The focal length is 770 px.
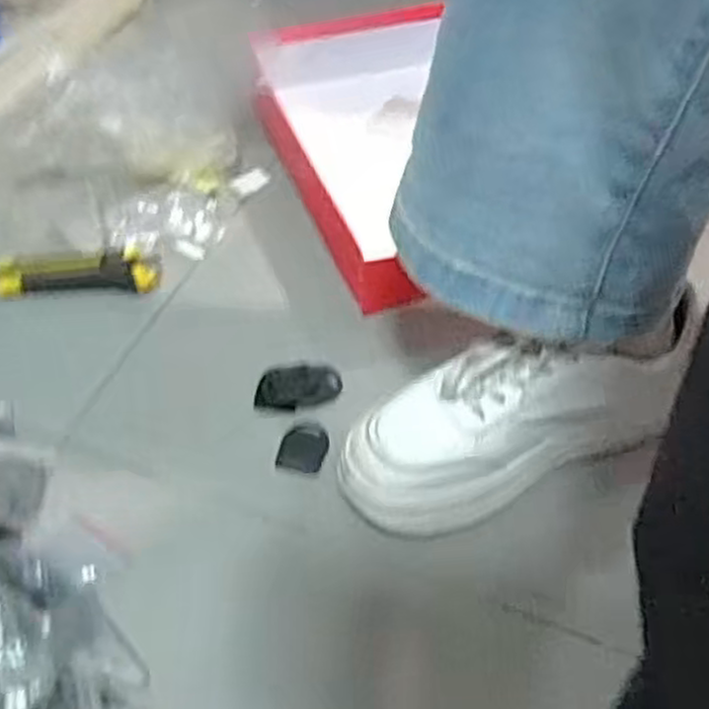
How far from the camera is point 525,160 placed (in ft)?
1.232

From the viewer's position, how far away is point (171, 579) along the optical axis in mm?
470

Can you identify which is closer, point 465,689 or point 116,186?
point 465,689

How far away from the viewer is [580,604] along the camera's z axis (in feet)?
1.496

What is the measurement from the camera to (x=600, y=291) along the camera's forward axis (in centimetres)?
40.5

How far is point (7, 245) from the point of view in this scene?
636mm

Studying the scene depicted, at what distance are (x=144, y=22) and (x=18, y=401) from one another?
1.570 feet

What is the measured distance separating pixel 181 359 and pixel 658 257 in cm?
33.6

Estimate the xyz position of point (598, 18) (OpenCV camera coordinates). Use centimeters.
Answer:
(10.4, -14.3, 32.5)

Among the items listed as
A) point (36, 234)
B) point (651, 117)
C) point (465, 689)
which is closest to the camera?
point (651, 117)

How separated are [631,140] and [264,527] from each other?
316 mm

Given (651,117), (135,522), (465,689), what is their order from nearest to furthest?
(651,117)
(465,689)
(135,522)

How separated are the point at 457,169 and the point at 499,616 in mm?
262

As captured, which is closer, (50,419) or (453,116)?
(453,116)

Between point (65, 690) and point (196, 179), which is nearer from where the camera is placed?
point (65, 690)

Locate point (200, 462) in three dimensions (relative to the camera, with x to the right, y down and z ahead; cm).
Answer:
(-10.4, 7.3, 52.3)

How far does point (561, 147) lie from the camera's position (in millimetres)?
368

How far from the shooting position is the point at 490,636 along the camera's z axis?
0.453m

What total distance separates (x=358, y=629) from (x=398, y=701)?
0.149 ft

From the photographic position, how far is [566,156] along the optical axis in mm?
371

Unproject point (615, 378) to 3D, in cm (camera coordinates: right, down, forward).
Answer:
(15.4, 1.4, 45.1)

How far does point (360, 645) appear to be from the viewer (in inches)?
17.84

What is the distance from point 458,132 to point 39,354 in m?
0.364
